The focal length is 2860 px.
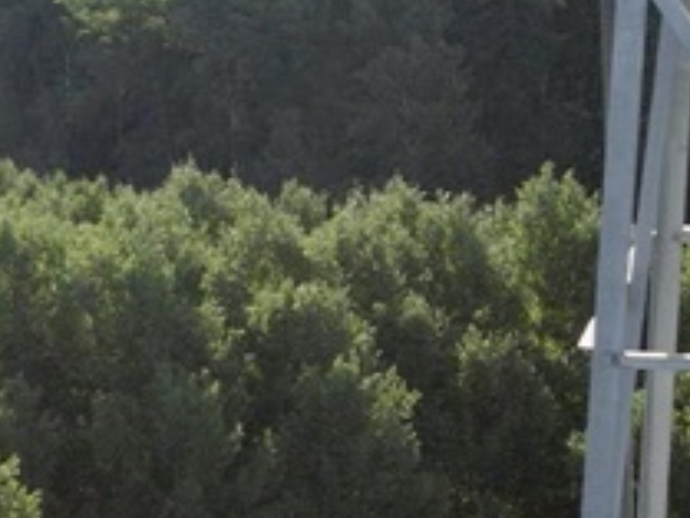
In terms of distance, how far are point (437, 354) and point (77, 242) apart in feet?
15.7

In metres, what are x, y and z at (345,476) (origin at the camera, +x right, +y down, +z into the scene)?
(0.00, 2.54, 33.51)

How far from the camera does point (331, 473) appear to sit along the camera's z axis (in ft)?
110

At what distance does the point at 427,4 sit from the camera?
5911cm

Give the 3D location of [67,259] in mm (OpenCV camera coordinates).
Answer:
(-3461, -3, 36055)

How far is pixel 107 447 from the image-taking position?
33628mm

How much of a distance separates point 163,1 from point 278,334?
27.0 metres

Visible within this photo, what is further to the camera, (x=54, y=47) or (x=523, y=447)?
(x=54, y=47)

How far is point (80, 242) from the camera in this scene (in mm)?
36513

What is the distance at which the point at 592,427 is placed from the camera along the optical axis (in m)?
12.0

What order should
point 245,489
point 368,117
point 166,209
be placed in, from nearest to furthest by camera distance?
point 245,489 < point 166,209 < point 368,117

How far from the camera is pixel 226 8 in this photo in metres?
60.2

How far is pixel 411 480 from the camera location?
3359 cm

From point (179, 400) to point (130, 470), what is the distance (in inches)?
51.4

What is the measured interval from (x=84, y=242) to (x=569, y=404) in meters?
6.49

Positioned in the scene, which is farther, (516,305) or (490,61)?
(490,61)

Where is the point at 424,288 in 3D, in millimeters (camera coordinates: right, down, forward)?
(1038, 390, 37525)

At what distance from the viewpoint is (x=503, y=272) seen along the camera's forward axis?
37490 mm

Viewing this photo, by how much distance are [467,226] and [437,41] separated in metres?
20.6

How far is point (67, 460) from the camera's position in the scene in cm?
3514

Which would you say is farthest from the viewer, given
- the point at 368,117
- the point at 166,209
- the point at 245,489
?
the point at 368,117

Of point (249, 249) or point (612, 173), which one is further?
point (249, 249)

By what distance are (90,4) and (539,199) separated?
2638 centimetres
